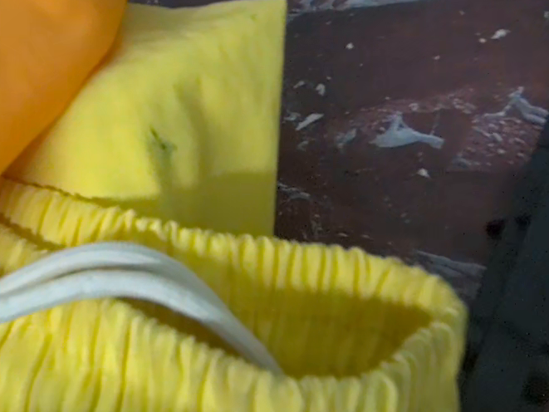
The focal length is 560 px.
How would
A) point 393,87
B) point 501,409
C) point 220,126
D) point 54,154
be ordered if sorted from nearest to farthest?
point 54,154 < point 220,126 < point 501,409 < point 393,87

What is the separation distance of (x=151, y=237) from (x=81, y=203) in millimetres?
21

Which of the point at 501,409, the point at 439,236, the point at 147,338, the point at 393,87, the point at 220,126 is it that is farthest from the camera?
the point at 393,87

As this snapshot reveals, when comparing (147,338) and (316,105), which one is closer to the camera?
(147,338)

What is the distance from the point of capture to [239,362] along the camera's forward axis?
0.096 meters

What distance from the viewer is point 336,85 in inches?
9.88

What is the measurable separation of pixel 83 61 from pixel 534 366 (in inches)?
5.90

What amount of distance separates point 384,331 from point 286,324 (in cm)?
1.9

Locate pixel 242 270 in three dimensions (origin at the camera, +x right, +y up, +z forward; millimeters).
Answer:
(-7, -12, 113)

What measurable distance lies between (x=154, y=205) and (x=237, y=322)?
3.8 centimetres

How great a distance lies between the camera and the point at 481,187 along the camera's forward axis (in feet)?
0.726

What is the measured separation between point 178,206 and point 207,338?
4.0 cm

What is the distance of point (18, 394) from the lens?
0.324 ft

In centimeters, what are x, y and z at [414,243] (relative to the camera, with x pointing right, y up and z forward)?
(4.9, -1.3, 22.1)

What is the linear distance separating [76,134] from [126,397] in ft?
0.199

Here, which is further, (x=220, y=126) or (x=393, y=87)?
(x=393, y=87)

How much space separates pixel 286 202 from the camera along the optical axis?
240 millimetres

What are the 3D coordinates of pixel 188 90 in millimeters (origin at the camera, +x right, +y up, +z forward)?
(-23, 28, 141)

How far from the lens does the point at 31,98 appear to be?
4.73 inches

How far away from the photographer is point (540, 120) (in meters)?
0.223

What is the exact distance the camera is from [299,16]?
0.267 m

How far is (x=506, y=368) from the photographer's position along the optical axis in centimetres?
17.9

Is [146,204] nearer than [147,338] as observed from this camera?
No
